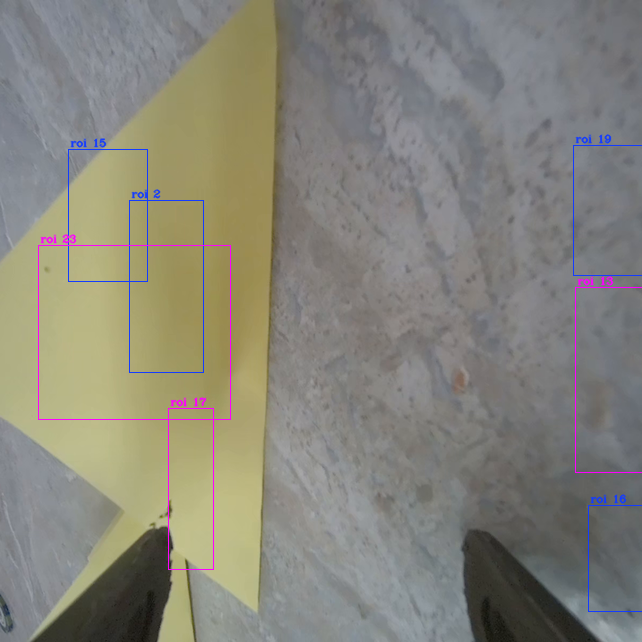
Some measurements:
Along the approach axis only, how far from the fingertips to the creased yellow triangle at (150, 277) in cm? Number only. 7.0
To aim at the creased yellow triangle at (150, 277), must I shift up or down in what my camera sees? up
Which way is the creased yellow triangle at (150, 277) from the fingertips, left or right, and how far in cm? 6.4 to the left
